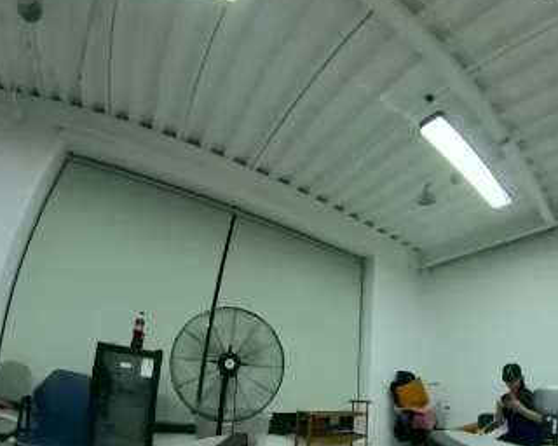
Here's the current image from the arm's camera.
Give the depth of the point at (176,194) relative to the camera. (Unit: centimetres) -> about 269.9 centimetres
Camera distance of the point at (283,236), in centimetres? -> about 299.4 centimetres
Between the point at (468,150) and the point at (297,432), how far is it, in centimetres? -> about 267.3 centimetres
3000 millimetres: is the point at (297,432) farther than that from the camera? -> no
